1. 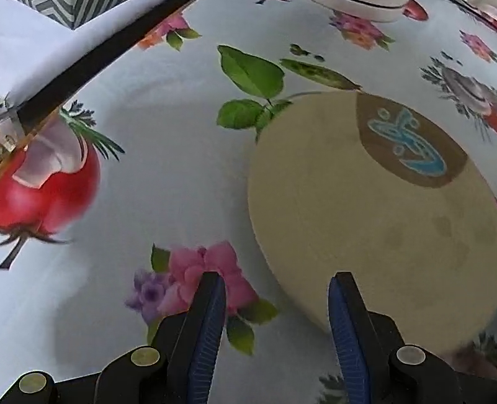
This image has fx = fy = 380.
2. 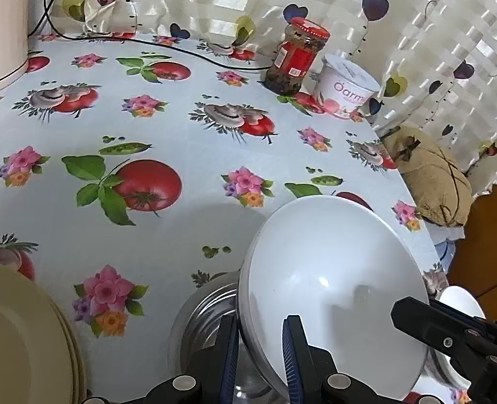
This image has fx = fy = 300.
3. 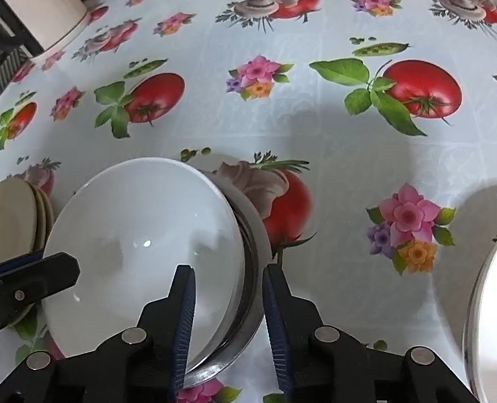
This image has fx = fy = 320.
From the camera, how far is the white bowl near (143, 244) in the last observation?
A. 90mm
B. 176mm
B
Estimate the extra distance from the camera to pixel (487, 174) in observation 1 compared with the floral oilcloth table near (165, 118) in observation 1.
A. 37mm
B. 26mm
A
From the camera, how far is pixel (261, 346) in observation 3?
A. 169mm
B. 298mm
A
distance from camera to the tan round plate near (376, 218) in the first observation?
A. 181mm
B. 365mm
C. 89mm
A
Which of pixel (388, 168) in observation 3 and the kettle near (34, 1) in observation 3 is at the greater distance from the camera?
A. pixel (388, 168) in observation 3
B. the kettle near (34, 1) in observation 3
B
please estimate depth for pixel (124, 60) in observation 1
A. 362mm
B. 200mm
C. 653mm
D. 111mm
B
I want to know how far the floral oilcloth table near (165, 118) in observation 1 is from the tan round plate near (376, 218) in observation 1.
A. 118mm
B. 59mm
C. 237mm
A
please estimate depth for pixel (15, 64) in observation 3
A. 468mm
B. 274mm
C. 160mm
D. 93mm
A
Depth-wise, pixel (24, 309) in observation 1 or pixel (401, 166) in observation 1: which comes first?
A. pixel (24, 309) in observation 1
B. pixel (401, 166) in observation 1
A
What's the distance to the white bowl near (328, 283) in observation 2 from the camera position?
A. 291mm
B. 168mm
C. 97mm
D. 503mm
B
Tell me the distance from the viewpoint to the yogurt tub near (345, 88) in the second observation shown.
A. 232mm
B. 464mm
B
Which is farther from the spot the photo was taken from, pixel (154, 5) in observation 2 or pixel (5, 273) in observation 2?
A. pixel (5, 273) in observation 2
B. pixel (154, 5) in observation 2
B
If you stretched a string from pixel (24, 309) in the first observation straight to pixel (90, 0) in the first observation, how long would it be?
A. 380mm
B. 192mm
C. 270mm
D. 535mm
B
